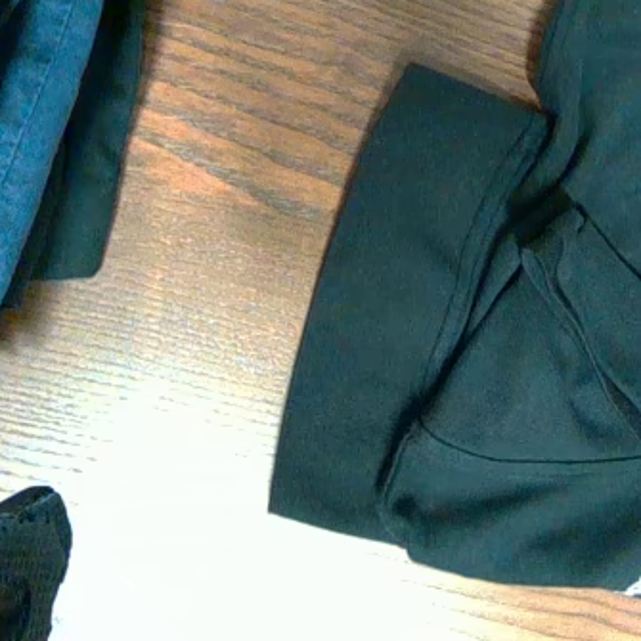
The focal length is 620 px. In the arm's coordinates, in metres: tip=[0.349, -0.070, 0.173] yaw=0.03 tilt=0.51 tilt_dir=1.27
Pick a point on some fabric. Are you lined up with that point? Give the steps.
Fabric: pixel (640, 293)
Going straight down, the gripper lands at: (288, 383)
Gap right in the image: about 0.169 m
Gap up in the image: about 0.043 m
Image right, in the arm's axes = (cos(yaw), sin(yaw)) = (cos(0.03), sin(0.03)) = (1.000, 0.030)
Image up, in the arm's axes = (-sin(yaw), cos(yaw)) = (-0.030, 1.000)
Move = gap right * image right + gap up * image up = 0.169 * (1.000, 0.030) + 0.043 * (-0.030, 1.000) = (0.168, 0.048) m
Target = tip + move = (0.349, -0.070) + (0.168, 0.048) = (0.517, -0.022) m
Distance to move = sqrt(0.168^2 + 0.048^2) = 0.175 m
Lined up (within 0.02 m)? 0.175 >= 0.02, so no
